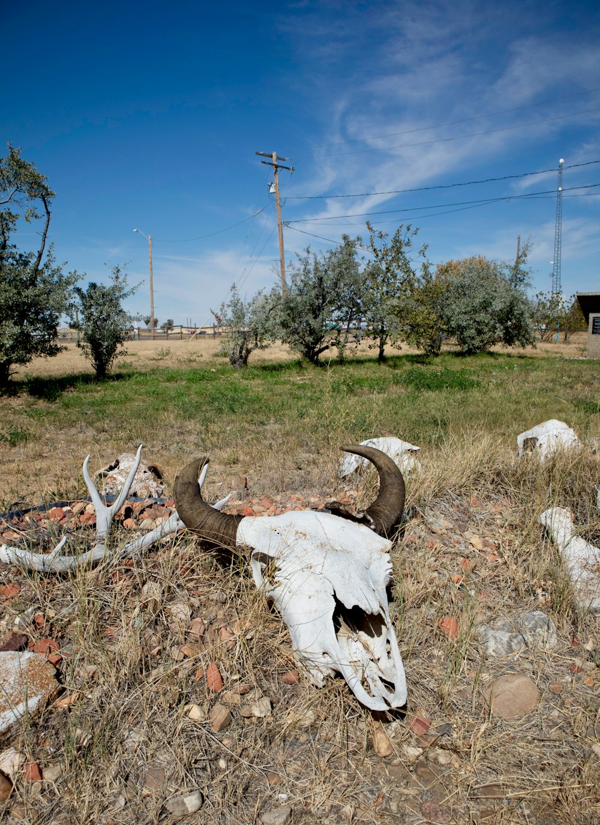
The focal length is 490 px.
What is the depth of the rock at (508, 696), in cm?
269.5
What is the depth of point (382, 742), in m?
2.369
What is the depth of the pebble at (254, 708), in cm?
251.4
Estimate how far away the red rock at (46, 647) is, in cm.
272.7
